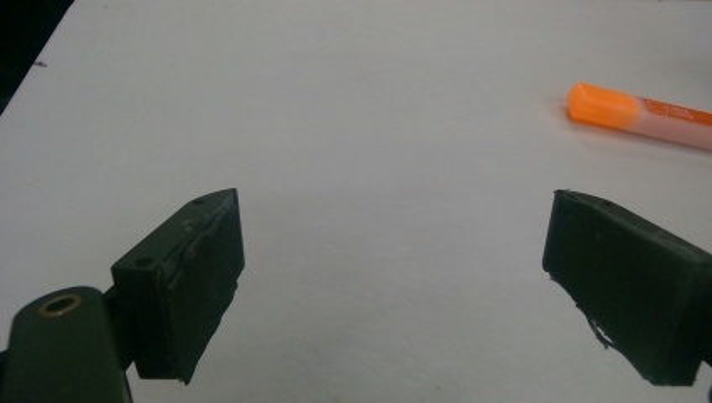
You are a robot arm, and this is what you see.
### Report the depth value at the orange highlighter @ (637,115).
230 mm

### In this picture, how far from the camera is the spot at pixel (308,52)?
268 mm

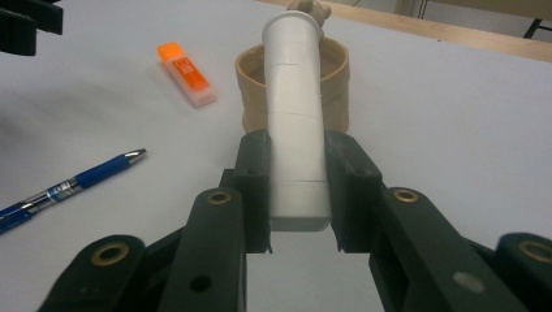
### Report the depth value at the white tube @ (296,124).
89 mm

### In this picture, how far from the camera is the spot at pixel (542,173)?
211 mm

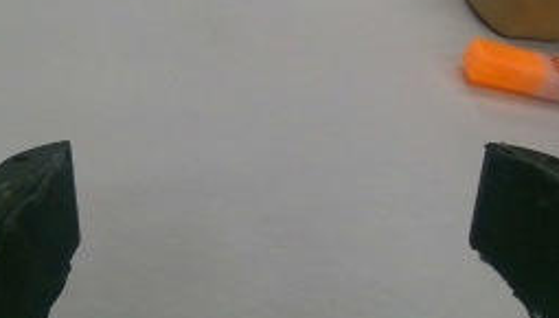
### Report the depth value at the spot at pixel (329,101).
243 mm

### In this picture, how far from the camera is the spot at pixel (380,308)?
167 mm

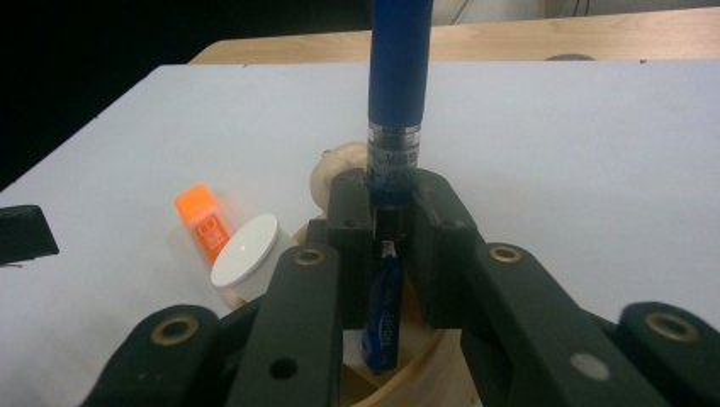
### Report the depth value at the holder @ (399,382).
84 mm

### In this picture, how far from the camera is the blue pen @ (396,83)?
70 mm

